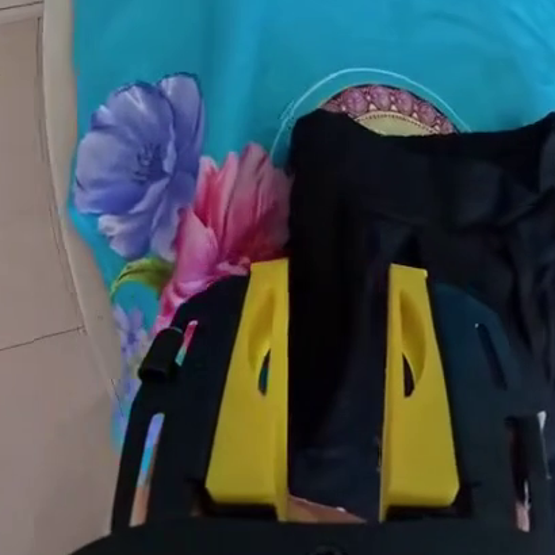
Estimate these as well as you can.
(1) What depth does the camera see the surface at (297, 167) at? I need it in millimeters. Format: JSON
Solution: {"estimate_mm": 231}
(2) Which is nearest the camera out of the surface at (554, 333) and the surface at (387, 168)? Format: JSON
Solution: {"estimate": "surface at (387, 168)"}
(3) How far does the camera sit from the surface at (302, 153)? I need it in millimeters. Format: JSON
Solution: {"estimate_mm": 229}
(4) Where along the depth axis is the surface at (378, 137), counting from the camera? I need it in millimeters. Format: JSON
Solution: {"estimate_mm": 247}
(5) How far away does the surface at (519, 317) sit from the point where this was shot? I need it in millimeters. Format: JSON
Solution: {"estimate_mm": 291}
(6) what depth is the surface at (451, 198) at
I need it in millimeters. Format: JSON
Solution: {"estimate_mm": 264}
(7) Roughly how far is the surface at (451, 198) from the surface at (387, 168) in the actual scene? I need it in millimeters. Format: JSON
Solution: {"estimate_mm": 61}
